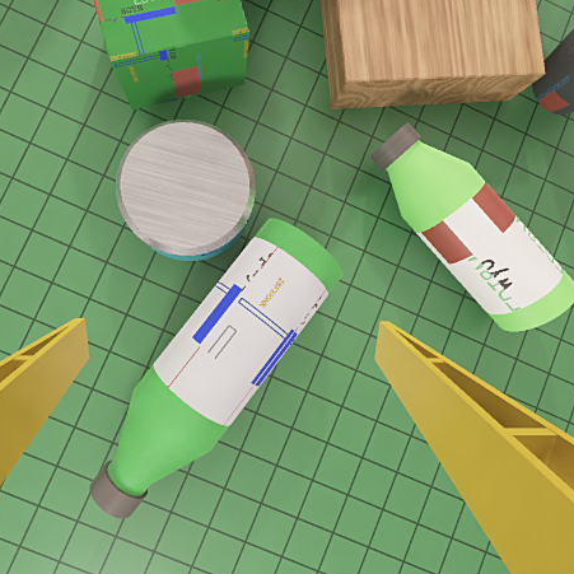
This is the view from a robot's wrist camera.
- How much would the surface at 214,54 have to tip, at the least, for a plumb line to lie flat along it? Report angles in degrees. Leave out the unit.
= 0
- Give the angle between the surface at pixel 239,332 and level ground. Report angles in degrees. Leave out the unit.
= 4
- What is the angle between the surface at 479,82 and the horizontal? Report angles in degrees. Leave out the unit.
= 88
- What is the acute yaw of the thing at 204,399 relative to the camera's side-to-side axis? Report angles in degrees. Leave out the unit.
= 52
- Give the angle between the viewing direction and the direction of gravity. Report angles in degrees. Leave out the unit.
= 10
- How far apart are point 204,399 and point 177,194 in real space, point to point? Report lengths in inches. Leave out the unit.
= 4.7
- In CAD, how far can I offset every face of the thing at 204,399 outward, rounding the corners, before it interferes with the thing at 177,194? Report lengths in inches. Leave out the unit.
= 0.3
